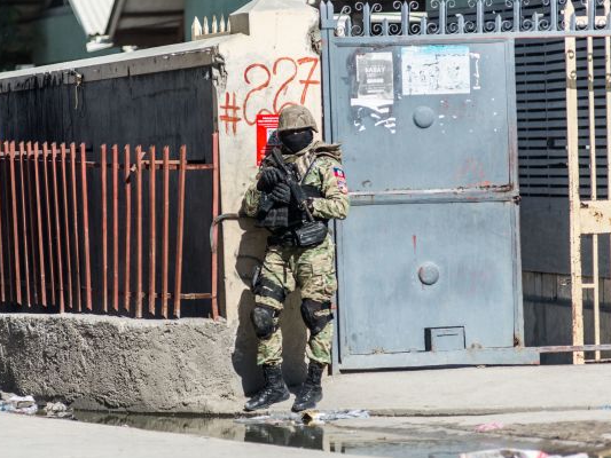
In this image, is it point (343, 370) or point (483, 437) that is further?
point (343, 370)

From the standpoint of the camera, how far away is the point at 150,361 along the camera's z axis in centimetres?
1795

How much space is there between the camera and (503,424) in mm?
16166

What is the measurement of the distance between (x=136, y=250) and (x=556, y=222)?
8.60 m

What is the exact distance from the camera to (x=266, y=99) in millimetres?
17841

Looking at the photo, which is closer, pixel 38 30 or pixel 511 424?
pixel 511 424

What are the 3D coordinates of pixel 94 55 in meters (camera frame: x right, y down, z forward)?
(-3.09, -2.55, 43.19)

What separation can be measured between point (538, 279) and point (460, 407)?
10727mm

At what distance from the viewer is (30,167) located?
2035 centimetres

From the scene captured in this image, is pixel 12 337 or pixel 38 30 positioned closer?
pixel 12 337

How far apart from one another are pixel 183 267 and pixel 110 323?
34.6 inches

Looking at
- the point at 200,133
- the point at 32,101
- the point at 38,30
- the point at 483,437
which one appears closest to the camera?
the point at 483,437

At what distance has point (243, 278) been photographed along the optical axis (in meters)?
17.9

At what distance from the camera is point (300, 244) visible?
55.9 feet

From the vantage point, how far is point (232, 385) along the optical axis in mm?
17780

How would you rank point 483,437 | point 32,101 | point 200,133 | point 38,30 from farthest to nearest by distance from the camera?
point 38,30 → point 32,101 → point 200,133 → point 483,437

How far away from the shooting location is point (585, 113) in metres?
25.9

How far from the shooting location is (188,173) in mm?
18713

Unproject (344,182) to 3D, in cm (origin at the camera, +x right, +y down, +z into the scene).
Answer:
(23, -27, 1722)

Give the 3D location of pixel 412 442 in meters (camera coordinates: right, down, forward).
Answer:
(0.56, 1.13, 15.55)

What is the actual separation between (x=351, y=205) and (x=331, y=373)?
106 cm

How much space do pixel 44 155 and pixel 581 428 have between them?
555 cm

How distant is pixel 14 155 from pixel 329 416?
450 cm
